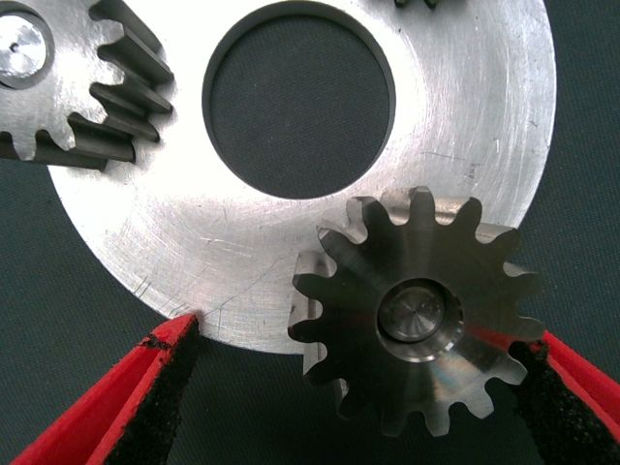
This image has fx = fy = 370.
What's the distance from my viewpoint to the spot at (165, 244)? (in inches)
Approximately 4 in.

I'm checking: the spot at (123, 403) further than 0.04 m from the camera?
yes

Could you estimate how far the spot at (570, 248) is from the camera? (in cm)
Roughly 11 cm.

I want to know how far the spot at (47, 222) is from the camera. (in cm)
Approximately 11 cm.

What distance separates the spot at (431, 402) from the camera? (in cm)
7 cm.

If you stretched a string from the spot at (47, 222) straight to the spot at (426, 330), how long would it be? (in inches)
Roughly 4 in in a straight line.

